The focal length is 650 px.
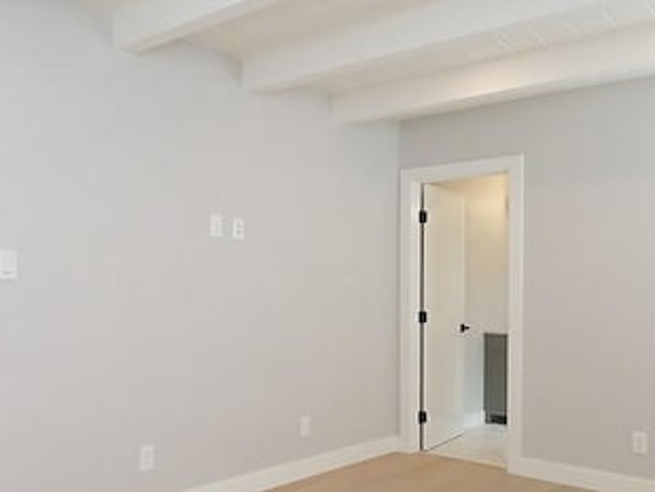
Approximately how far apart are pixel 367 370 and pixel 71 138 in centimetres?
262

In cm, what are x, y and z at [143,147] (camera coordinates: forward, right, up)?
(352, -96, 50)

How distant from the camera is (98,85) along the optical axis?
132 inches

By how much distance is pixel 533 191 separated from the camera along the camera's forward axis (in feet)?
14.4

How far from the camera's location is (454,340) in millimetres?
5435

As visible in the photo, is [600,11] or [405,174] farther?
[405,174]

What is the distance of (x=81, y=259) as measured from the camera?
321cm

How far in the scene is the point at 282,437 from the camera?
13.5 ft

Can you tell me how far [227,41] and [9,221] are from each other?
155cm

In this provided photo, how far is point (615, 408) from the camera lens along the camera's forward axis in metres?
3.93

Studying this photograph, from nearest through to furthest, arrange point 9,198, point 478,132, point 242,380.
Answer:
point 9,198
point 242,380
point 478,132

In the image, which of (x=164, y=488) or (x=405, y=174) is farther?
(x=405, y=174)

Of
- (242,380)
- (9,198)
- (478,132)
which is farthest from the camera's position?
(478,132)

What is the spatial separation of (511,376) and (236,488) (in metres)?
1.96

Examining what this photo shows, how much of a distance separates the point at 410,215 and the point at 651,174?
175 centimetres

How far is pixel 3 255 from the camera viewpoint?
2941 millimetres

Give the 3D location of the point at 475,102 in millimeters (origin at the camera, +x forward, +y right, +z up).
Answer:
(4157, 934, 881)

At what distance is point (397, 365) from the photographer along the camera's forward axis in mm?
5041

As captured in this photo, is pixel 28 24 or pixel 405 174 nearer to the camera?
pixel 28 24

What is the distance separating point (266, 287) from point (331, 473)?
1.37 m

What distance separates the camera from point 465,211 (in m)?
5.88

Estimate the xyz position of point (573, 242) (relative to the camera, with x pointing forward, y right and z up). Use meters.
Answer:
(4.19, 1.59, 0.01)

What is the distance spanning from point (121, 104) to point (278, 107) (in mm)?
1126
